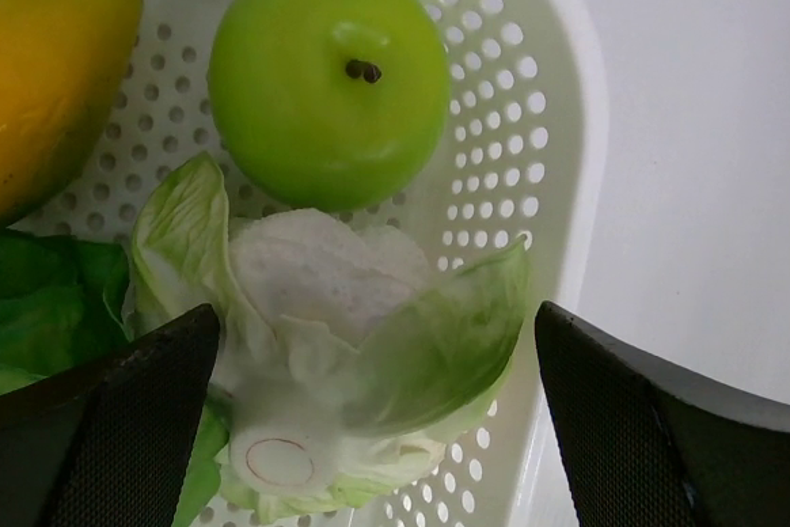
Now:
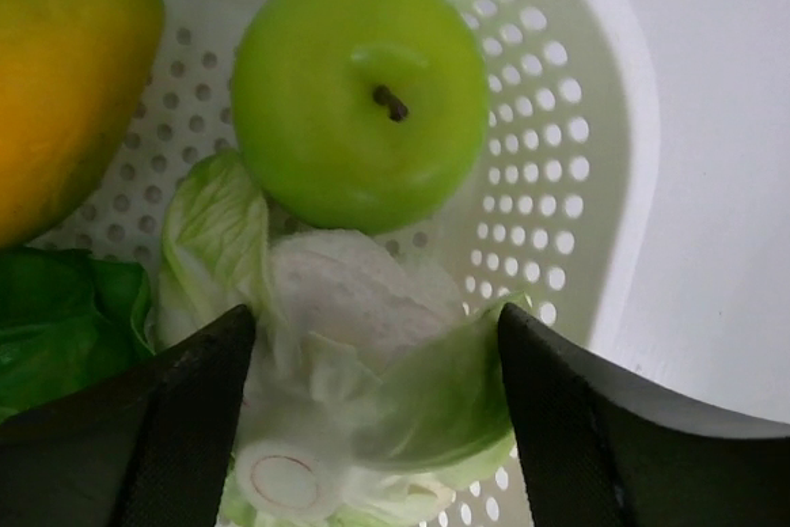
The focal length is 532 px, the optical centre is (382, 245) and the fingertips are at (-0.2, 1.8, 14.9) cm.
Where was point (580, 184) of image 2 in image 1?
[540, 150]
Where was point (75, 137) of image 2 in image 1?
[64, 107]
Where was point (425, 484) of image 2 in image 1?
[416, 443]
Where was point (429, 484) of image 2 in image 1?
[420, 442]
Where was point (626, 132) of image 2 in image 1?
[579, 101]
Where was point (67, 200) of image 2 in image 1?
[54, 175]
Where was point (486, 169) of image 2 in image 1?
[453, 155]
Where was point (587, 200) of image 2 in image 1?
[547, 165]
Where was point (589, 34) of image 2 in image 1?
[542, 13]
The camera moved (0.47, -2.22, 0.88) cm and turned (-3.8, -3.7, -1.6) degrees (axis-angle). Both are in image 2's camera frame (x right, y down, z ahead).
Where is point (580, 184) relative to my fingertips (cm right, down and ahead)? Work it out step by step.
Same point in image 1: (540, 150)
Lens distortion: small
With the camera's turn undone = (540, 150) rotated by (3.8, 3.7, 1.6) degrees = (584, 116)
Disparity in y = 116 − 184 = -68 px
Pixels from centre = 116 − 245 = -129 px
Depth = (focal length × move down − pixels from centre × move ahead) / disparity = (532 × (-2.22) − (-129) × 0.88) / (-68) = (-1181.04 − (-113.52)) / (-68) = -1067.52 / (-68) = 15.7 cm
Right of the camera = (x − centre x) × depth / focal length = (580 − 382) × 15.7 / 532 = 5.8 cm
Down from the camera = (y − centre y) × depth / focal length = (184 − 245) × 15.7 / 532 = -1.8 cm
From the fingertips = (right, down, depth) − fingertips = (5.8, -1.8, 15.7) − (-0.2, 1.8, 14.9) = (6.0, -3.6, 0.8) cm
Is that point where the fingertips would close? no
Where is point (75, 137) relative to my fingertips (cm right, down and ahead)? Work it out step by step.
Same point in image 1: (64, 107)
Lens distortion: small
With the camera's turn undone = (64, 107) rotated by (3.8, 3.7, 1.6) degrees = (108, 66)
Disparity in y = 66 − 137 = -71 px
Pixels from centre = 66 − 245 = -179 px
Depth = (focal length × move down − pixels from centre × move ahead) / disparity = (532 × (-2.22) − (-179) × 0.88) / (-71) = (-1181.04 − (-157.52)) / (-71) = -1023.52 / (-71) = 14.4 cm
Right of the camera = (x − centre x) × depth / focal length = (75 − 382) × 14.4 / 532 = -8.3 cm
Down from the camera = (y − centre y) × depth / focal length = (137 − 245) × 14.4 / 532 = -2.9 cm
From the fingertips = (right, down, depth) − fingertips = (-8.3, -2.9, 14.4) − (-0.2, 1.8, 14.9) = (-8.1, -4.7, -0.5) cm
Is that point where the fingertips would close? no
